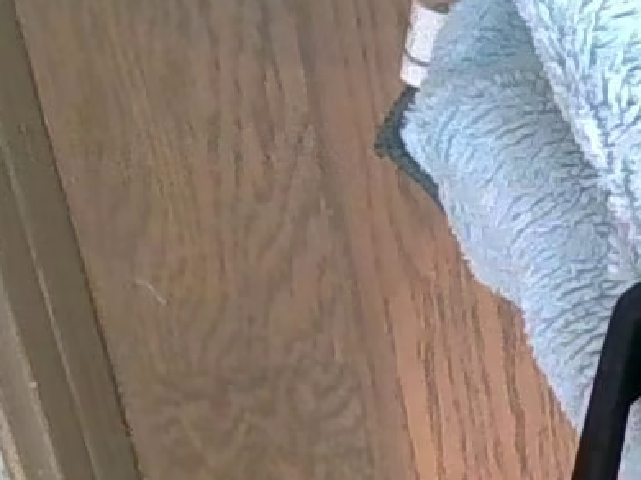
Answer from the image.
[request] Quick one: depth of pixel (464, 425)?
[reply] 0.511 m.
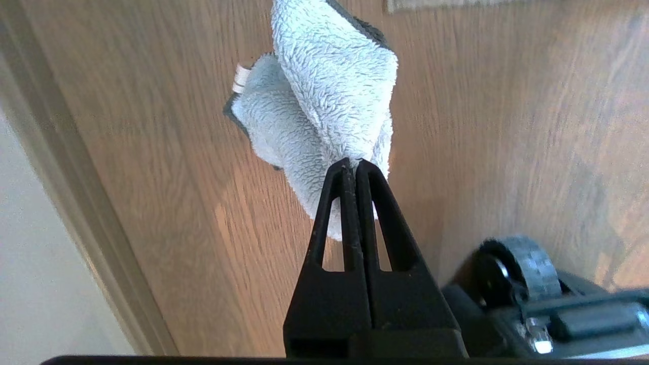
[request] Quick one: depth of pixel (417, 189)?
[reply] 0.525 m.
